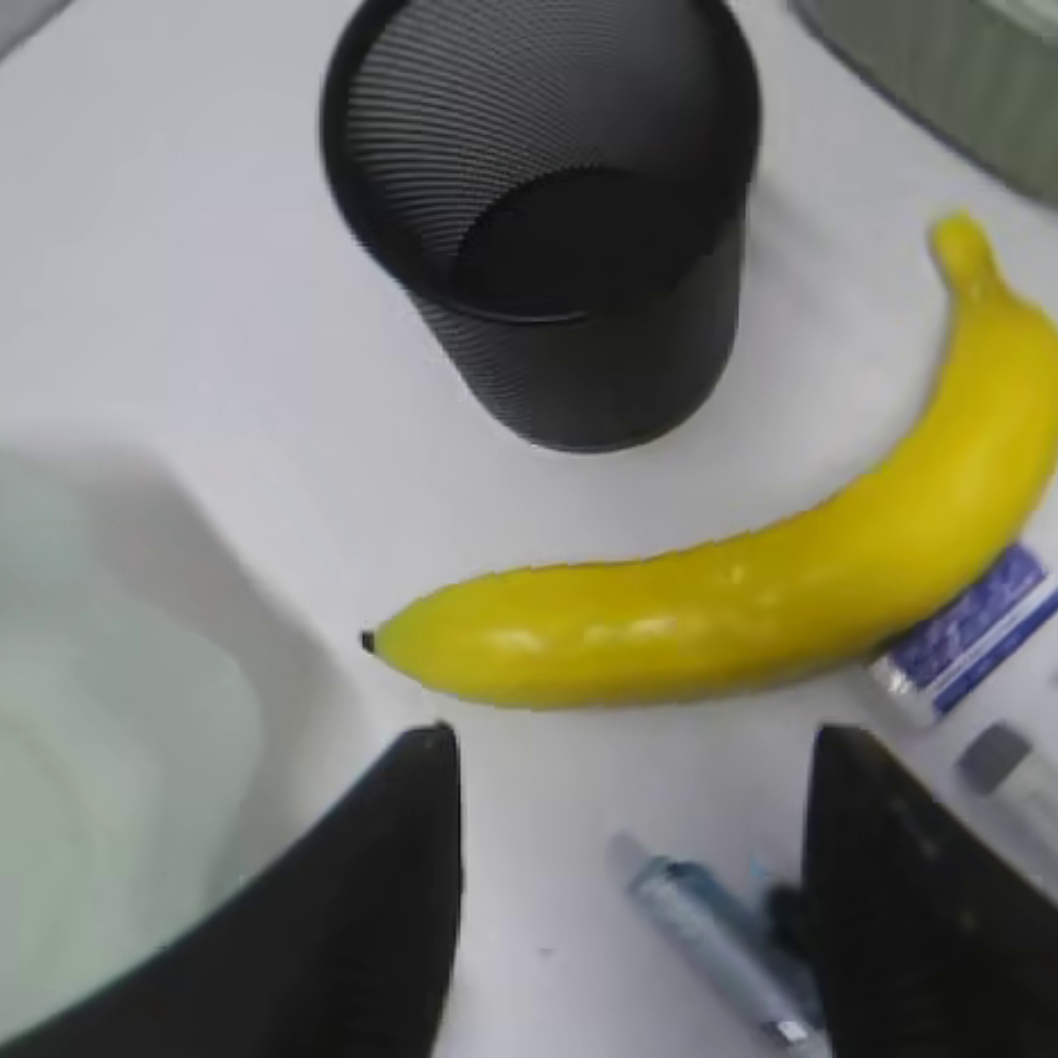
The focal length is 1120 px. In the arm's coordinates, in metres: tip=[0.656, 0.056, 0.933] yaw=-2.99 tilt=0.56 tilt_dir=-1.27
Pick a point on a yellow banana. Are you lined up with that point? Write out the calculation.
Yellow banana: at (753, 609)
Where the gripper would land: (677, 752)
Gap right in the image: about 0.018 m
Gap up in the image: about 0.032 m
Image right, in the arm's axes = (cos(yaw), sin(yaw)) = (cos(-2.99), sin(-2.99)) = (-0.989, -0.151)
Image up, in the arm's axes = (-sin(yaw), cos(yaw)) = (0.151, -0.989)
Move = gap right * image right + gap up * image up = 0.018 * (-0.989, -0.151) + 0.032 * (0.151, -0.989) = (-0.013, -0.034) m
Goal = tip + move = (0.656, 0.056) + (-0.013, -0.034) = (0.643, 0.022) m
Length of the move = sqrt((-0.013)^2 + (-0.034)^2) = 0.036 m
Lined up (within 0.02 m)? 0.036 >= 0.02, so no
